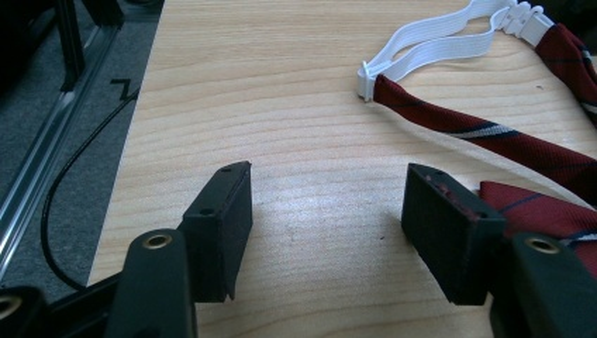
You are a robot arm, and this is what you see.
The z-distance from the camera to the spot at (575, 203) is 10.5 cm.
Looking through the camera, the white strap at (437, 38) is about 14.1 cm away.
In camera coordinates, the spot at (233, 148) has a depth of 12.4 cm.
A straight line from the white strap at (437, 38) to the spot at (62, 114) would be 110.7 cm long.
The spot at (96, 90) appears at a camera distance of 97.9 cm.
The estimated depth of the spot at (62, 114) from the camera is 91.9 cm.
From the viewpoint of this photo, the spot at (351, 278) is 9.9 cm away.
